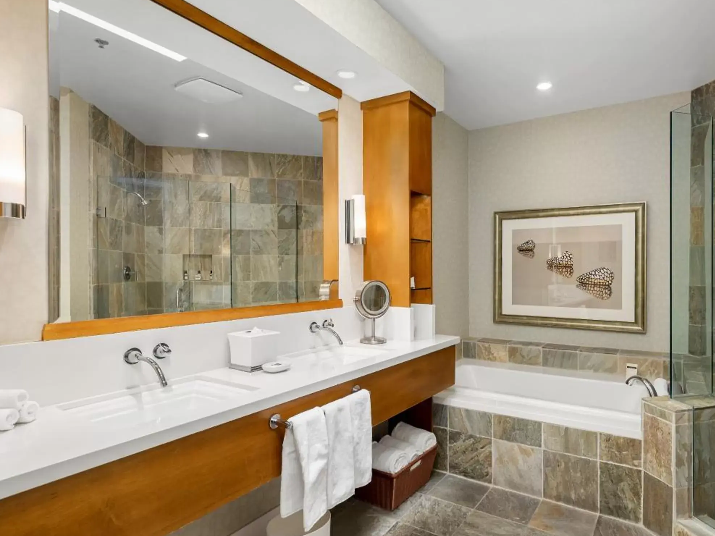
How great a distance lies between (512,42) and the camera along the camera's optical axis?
7.96ft

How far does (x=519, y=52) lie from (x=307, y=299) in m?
1.93

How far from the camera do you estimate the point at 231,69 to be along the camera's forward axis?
2139mm

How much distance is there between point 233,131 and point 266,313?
2.89 ft

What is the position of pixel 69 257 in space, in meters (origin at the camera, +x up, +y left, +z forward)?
(0.03, 0.93, 1.59)

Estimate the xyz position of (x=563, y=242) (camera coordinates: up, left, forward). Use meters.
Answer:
(0.21, -1.74, 3.44)

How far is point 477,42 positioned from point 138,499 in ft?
8.58

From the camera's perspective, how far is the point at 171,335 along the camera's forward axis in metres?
1.84

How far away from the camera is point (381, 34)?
223 cm

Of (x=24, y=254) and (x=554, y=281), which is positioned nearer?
(x=24, y=254)

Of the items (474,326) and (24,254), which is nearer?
(24,254)

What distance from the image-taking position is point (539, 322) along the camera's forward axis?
353cm

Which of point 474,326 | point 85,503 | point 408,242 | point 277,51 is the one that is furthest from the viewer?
point 474,326

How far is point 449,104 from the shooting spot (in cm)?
344

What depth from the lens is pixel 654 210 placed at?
119 inches

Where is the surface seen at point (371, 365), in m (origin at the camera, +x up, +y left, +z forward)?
(-0.45, -0.08, 2.00)

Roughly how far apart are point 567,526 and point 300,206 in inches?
87.3

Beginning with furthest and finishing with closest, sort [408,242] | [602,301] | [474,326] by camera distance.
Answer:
[474,326], [602,301], [408,242]

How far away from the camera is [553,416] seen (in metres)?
2.39

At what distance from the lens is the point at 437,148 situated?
349cm

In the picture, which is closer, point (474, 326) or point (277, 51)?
point (277, 51)

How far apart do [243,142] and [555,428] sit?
226 cm

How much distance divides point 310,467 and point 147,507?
536 millimetres
